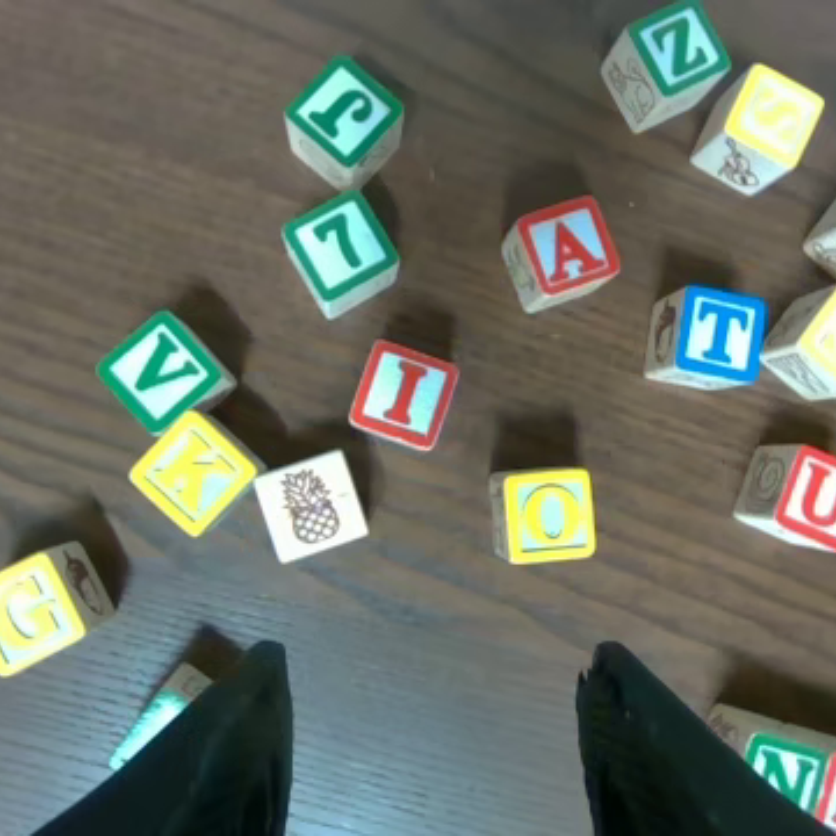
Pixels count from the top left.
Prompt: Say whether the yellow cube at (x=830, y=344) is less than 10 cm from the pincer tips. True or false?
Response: false

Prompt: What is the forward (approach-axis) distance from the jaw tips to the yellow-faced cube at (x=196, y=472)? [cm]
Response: 13.9 cm

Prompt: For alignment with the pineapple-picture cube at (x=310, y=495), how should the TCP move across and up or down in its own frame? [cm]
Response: 3.8 cm left and 5.8 cm down

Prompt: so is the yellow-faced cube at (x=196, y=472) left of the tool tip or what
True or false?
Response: true

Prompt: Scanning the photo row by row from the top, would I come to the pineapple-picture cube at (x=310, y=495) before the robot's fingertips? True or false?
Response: true

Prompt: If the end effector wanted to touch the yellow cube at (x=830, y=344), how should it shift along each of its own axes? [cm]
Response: 14.2 cm right, 2.1 cm down and 18.1 cm forward

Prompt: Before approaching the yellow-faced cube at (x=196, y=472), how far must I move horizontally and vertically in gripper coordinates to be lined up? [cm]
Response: 7.5 cm left and 5.0 cm down

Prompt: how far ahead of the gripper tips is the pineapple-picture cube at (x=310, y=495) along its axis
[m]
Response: 0.139 m

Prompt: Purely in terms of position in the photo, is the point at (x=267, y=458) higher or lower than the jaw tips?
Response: higher

